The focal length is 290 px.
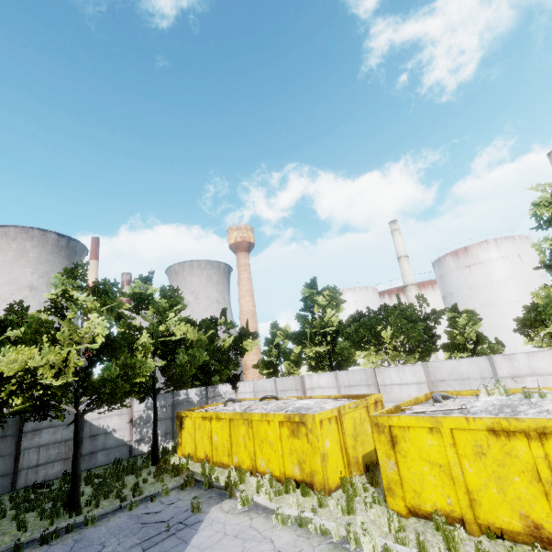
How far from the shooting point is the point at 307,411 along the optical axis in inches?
491

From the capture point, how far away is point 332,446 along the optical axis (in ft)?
36.1

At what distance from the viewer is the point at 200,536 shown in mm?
8746

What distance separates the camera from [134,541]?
9030 millimetres

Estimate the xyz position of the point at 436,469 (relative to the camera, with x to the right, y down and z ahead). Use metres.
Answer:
(4.28, 5.19, 7.76)

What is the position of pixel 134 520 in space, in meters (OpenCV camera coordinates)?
(-4.87, 8.45, 10.28)

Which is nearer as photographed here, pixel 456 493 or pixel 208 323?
pixel 456 493

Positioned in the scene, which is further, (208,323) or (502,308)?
(502,308)

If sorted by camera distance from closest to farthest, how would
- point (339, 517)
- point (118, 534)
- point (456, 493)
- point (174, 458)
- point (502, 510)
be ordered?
point (502, 510) → point (456, 493) → point (339, 517) → point (118, 534) → point (174, 458)

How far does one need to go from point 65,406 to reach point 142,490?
15.9 feet

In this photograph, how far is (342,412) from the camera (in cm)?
1183

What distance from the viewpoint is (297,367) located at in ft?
90.2

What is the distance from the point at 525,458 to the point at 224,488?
414 inches

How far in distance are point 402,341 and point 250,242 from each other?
64210 millimetres

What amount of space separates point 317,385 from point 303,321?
17.8 ft

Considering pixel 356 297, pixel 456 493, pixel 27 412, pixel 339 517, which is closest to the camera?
pixel 456 493

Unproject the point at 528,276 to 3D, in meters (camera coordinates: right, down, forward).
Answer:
(32.25, 0.12, 36.66)

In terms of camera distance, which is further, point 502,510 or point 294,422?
point 294,422

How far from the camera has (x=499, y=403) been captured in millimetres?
8145

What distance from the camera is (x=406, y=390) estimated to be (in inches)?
607

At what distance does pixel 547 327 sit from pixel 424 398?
9.55m

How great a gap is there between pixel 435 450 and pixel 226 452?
10386mm

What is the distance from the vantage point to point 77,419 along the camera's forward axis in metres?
12.9
